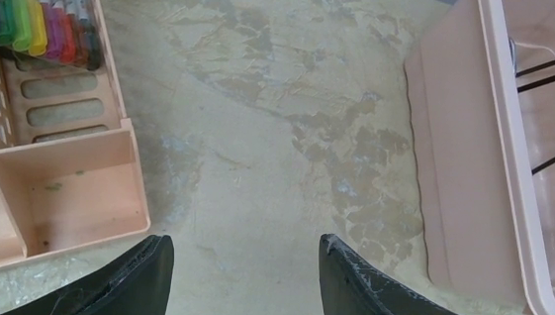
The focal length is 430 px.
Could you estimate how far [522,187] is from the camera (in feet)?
0.93

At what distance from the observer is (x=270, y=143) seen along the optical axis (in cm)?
39.3

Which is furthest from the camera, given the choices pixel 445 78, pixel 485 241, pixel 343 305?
pixel 445 78

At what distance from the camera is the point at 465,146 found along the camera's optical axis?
0.35m

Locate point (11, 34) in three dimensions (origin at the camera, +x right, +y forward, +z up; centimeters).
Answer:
(-17.6, 27.6, 8.1)

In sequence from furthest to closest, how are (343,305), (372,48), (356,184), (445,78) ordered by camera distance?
(372,48), (356,184), (445,78), (343,305)

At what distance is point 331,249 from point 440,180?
0.29 metres

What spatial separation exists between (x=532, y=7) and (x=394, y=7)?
0.442ft

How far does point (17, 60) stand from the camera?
334 millimetres

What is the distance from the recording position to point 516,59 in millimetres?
490

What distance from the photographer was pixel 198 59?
39.1 cm

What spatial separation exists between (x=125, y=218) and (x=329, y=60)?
24.9 centimetres

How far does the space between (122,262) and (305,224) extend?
0.940 ft

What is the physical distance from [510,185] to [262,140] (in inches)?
7.98

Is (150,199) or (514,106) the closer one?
(514,106)

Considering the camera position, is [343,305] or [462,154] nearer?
[343,305]

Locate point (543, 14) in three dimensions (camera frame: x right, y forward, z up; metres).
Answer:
(0.256, 0.417, 0.137)

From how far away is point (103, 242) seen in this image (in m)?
0.30

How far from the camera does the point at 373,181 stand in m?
0.42

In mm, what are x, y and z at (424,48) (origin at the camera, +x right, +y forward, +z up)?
(141, 415, 105)

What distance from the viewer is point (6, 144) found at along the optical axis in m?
0.29

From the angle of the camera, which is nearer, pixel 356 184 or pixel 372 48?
pixel 356 184

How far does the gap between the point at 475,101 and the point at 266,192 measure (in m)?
0.18
